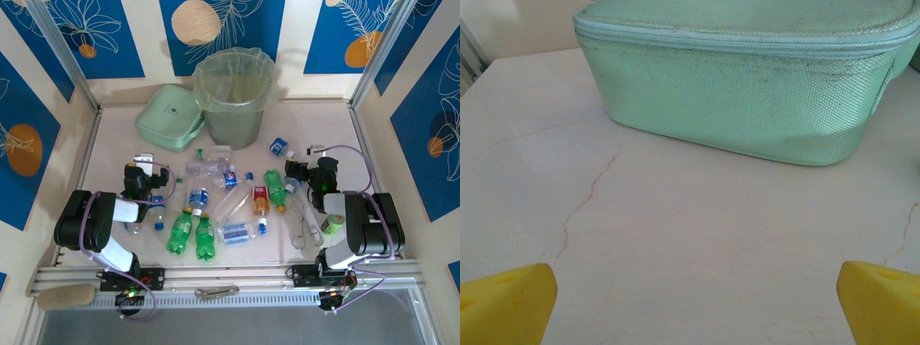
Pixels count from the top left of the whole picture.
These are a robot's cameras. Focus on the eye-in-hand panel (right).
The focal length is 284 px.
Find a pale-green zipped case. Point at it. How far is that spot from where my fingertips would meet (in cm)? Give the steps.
Where the fingertips would meet: pixel (694, 277), depth: about 9.4 cm
Pale-green zipped case: pixel (748, 93), depth: about 17.2 cm
Ahead = object depth - fingertip depth = 17.2 - 9.4 = 7.8 cm
Right of the fingertips: about 3.3 cm
Down from the fingertips: about -8.3 cm
Distance = sqrt(ahead^2 + right^2 + down^2) = sqrt(7.8^2 + 3.3^2 + (-8.3)^2) = 11.9 cm
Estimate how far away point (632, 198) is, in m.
0.20
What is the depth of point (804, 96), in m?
0.16
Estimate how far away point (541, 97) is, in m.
0.30
